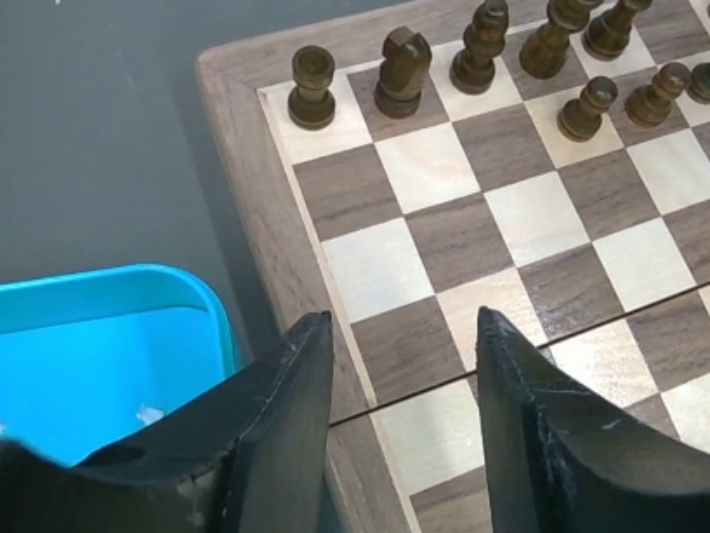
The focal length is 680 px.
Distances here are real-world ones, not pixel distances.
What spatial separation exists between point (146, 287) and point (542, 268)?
0.131 meters

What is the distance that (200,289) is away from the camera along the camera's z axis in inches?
7.48

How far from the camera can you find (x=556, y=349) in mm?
225

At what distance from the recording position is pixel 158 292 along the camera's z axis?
218 mm

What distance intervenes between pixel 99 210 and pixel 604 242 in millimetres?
185

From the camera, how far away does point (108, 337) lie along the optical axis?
0.241 metres

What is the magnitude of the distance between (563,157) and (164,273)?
0.149 metres

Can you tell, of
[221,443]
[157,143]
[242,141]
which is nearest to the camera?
[221,443]

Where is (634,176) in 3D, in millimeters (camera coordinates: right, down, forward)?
(105, -34, 247)

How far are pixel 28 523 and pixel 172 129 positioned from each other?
0.800ft

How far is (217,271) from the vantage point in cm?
25.2

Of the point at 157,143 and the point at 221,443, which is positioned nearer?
the point at 221,443

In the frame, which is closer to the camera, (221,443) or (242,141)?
(221,443)

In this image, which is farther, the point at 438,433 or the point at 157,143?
the point at 157,143

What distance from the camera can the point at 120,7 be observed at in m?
0.281

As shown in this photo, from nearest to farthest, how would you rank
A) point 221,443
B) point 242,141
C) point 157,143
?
point 221,443 < point 242,141 < point 157,143

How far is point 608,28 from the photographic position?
250 millimetres

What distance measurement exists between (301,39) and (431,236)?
9.1 centimetres

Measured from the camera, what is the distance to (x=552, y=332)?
8.95 inches

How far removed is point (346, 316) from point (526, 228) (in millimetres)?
72

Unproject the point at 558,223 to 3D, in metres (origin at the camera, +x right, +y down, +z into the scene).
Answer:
(0.073, -0.016, 0.239)

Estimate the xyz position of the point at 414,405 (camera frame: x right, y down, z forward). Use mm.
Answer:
(19, 44, 217)

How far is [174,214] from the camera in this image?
25.7 cm
